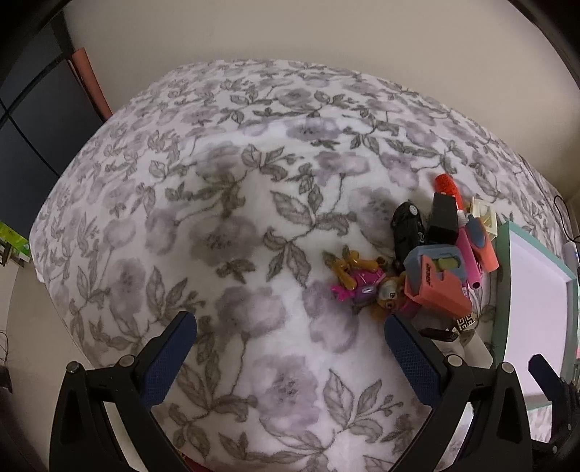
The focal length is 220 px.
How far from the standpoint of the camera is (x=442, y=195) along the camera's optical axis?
0.615 feet

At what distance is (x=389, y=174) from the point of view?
24.1cm

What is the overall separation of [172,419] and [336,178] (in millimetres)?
310

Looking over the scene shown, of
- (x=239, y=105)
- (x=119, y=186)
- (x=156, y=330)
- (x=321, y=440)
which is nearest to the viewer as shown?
(x=321, y=440)

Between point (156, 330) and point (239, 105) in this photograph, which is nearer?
point (156, 330)

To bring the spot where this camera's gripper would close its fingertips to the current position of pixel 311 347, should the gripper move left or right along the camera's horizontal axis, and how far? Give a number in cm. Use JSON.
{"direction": "right", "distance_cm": 1.9}

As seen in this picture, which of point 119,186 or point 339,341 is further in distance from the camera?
point 119,186

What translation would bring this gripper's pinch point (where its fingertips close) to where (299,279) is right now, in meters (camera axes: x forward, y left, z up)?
(0.067, -0.009, 0.008)

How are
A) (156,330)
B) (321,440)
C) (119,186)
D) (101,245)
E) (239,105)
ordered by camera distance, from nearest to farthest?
(321,440), (156,330), (101,245), (119,186), (239,105)

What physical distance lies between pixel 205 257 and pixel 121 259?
0.121m

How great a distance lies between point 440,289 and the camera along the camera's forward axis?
0.132 metres

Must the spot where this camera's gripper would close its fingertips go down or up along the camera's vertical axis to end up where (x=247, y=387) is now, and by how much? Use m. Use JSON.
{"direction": "down", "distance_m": 0.083}

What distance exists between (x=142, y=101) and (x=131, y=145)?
0.738ft

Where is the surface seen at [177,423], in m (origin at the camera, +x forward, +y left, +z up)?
(0.143, 0.106, -0.165)

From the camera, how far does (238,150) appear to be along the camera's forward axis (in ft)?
0.869

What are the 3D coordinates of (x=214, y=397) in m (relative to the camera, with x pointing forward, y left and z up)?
(0.156, 0.066, -0.130)

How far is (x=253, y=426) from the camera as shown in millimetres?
146

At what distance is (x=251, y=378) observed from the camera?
16.4 centimetres

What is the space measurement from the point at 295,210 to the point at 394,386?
196mm

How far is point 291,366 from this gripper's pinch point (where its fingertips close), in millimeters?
73

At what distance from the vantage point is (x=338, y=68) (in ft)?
1.229

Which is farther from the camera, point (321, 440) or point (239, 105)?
point (239, 105)

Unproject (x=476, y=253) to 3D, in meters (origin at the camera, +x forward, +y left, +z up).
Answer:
(0.164, -0.188, -0.004)

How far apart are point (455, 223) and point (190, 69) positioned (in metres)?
0.726

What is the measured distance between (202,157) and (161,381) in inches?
10.77

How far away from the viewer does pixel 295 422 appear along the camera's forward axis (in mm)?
147

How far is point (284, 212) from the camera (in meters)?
0.225
